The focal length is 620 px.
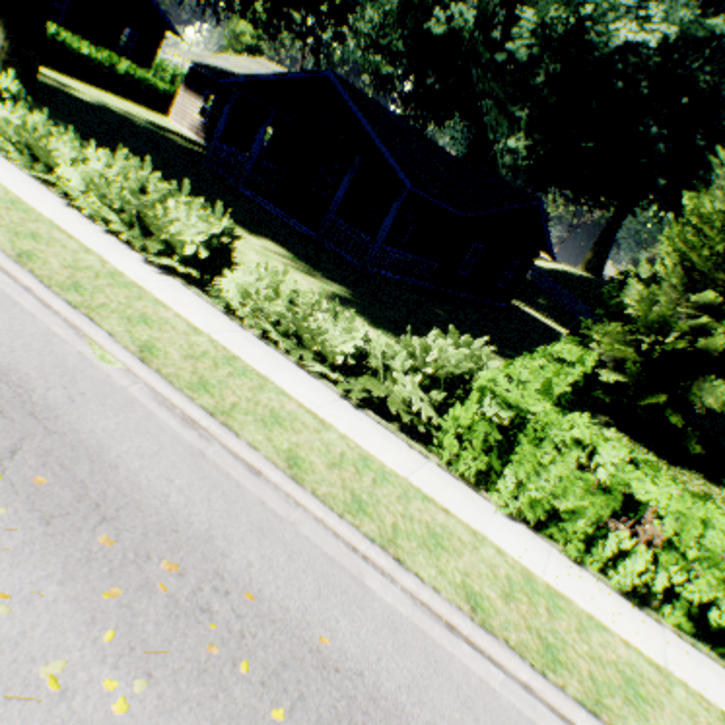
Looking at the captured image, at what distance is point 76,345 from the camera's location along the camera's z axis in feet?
26.6

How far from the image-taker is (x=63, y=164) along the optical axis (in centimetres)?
1329

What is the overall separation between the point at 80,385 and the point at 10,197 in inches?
243

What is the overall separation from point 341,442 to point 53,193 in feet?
28.2

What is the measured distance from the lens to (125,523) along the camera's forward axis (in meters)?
5.67

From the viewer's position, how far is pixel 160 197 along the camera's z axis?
12.5 metres

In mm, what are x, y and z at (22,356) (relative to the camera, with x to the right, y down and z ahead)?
(-3876, -79, 7261)

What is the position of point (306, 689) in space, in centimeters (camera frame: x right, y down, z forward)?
(-43, 255, 500)

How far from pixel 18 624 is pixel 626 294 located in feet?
61.2

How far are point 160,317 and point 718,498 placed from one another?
53.4ft

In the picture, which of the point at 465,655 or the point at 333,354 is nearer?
the point at 465,655

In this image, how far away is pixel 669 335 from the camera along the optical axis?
1814 cm

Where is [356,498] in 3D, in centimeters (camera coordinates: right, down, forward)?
(-6, 167, 778)

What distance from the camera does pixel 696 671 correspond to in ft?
26.3

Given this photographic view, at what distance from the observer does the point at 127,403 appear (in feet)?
24.4

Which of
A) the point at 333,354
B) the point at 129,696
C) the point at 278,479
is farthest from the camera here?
the point at 333,354

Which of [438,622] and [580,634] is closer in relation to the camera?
[438,622]

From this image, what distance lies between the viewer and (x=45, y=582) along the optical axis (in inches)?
187

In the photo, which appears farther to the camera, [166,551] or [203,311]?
[203,311]

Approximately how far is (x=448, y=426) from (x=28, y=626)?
22.6 feet

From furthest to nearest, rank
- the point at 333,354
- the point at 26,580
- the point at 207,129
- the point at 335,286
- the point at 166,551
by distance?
the point at 207,129
the point at 335,286
the point at 333,354
the point at 166,551
the point at 26,580

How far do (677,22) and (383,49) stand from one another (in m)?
20.5

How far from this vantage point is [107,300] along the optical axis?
9.49 metres
